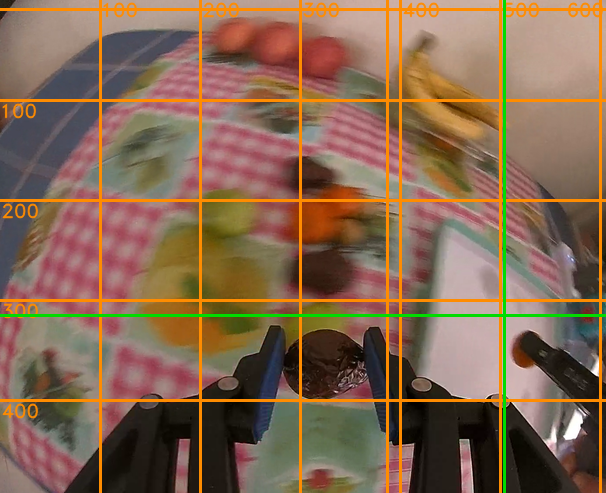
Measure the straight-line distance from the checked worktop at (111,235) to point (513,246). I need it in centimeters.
~52.0 centimetres
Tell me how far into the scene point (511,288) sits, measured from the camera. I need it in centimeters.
~29.5 centimetres
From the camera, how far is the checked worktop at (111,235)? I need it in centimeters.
~20.5 centimetres
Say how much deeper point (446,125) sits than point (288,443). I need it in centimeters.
~13.7 centimetres
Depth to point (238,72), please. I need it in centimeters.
~32.9 centimetres
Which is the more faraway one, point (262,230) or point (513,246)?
point (513,246)
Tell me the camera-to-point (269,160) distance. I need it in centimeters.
~27.7 centimetres
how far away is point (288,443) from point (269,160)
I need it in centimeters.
~26.9 centimetres
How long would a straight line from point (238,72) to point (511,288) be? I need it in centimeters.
~50.5 centimetres
